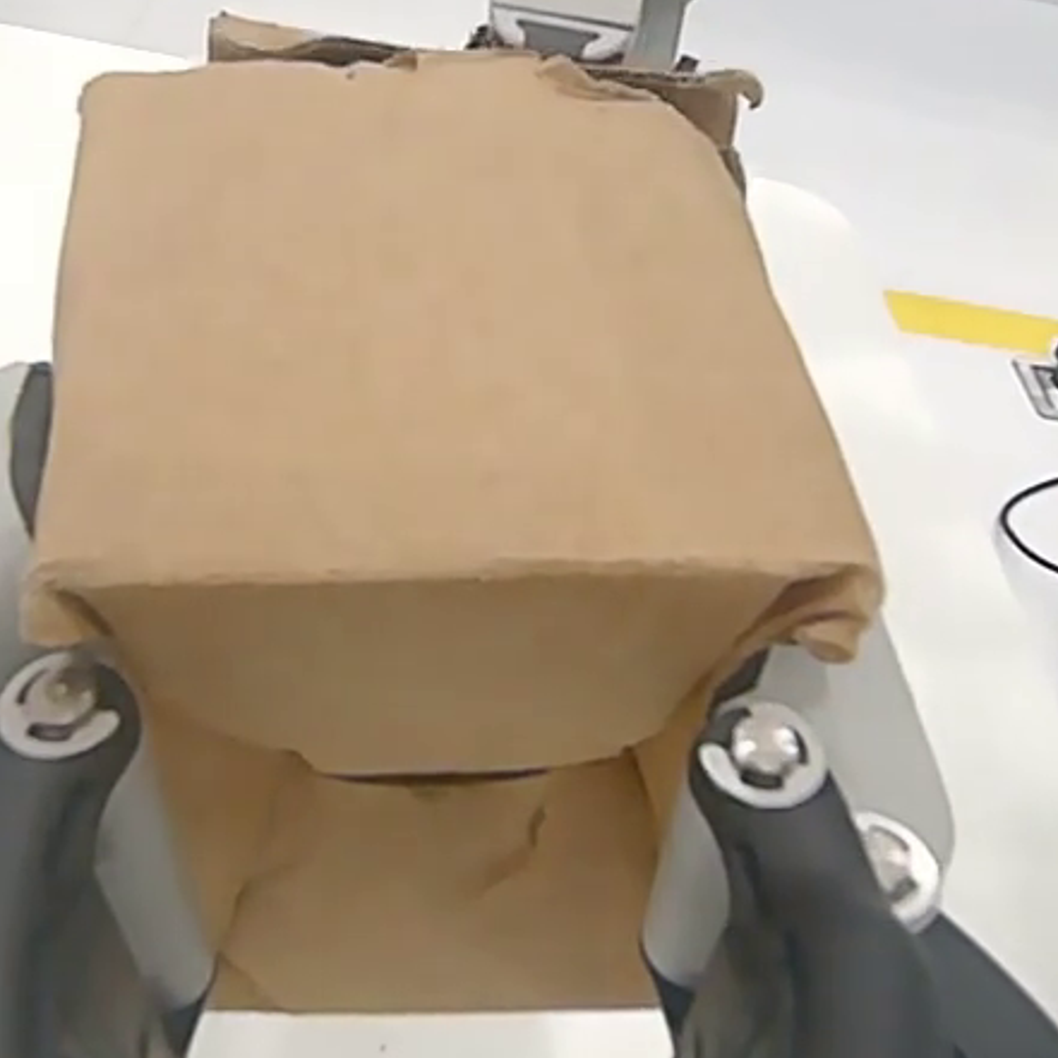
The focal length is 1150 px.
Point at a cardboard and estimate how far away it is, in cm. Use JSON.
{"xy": [447, 449], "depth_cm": 10.0}
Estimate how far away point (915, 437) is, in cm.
45.6
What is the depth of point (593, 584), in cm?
9.4
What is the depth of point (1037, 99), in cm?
230.0
